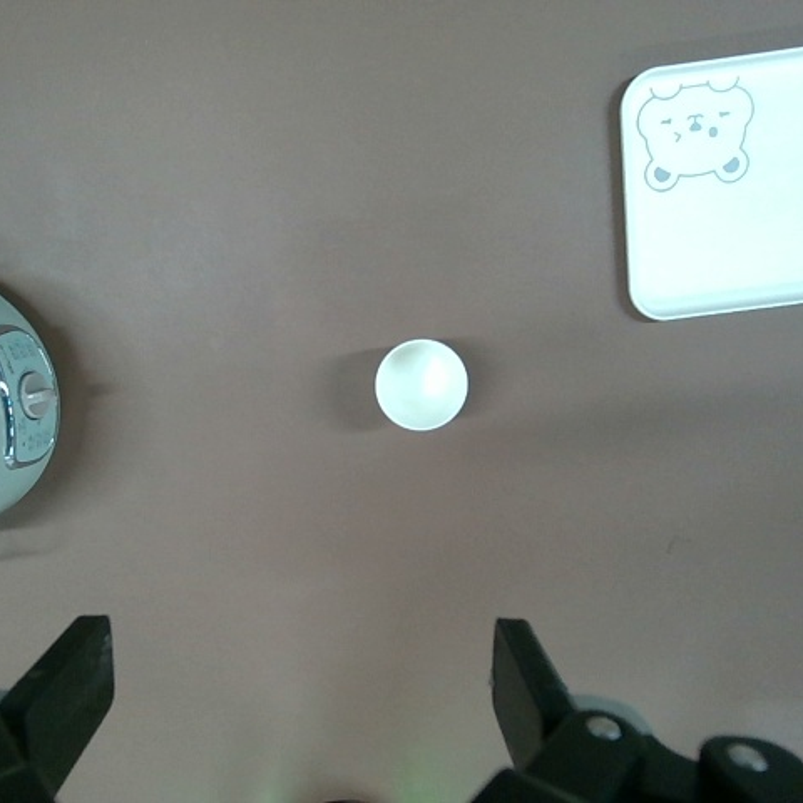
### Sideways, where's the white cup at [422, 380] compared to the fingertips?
right: 8 centimetres

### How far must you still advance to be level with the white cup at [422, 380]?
43 centimetres

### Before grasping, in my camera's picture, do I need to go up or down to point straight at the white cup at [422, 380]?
up

